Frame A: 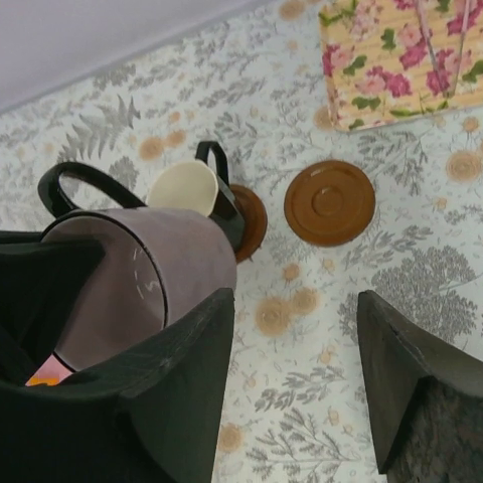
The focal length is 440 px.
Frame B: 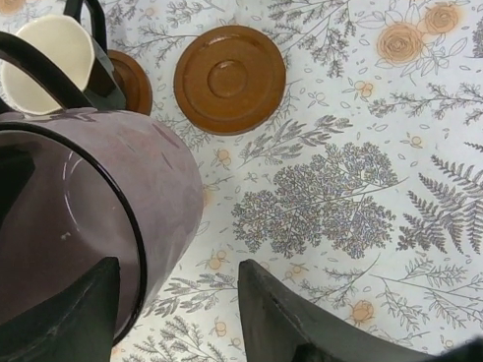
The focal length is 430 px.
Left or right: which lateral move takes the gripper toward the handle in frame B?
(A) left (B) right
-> A
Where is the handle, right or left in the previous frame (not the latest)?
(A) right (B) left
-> B
